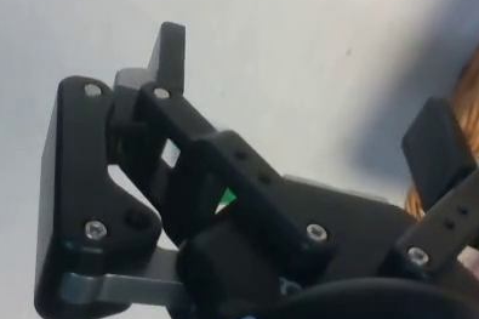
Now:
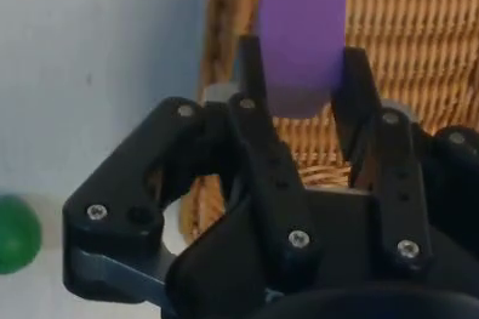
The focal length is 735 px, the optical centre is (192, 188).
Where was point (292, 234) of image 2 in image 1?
moved
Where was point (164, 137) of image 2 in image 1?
moved
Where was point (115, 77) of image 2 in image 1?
[376, 54]
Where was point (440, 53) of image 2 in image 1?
out of view
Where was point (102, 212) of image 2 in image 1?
moved
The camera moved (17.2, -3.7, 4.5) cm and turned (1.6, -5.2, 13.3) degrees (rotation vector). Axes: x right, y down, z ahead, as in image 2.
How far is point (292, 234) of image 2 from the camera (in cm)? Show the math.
Same point in image 1: it moved, so can't triangulate
Depth by eye ≈ 13.9 cm
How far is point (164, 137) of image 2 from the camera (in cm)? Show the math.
Same point in image 1: it moved, so can't triangulate
Depth by eye ≈ 17.6 cm
